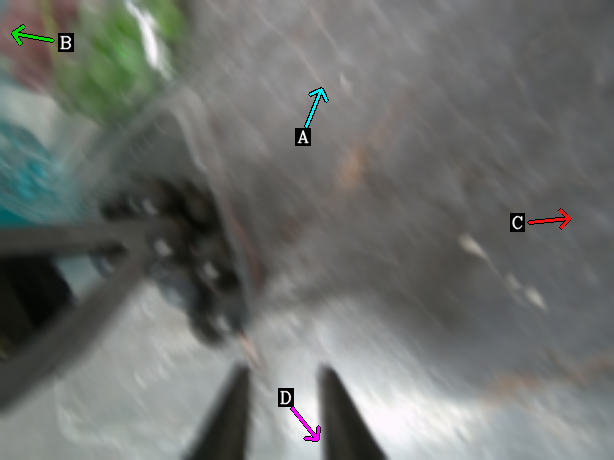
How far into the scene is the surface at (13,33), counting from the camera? 5.2 inches.
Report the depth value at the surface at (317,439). 5.4 inches.
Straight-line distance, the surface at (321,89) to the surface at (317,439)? 6.7 inches.
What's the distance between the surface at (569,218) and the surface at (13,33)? 10.7 inches.
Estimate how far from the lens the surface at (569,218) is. 3.7 inches.
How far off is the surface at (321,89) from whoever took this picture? 5.1 inches.
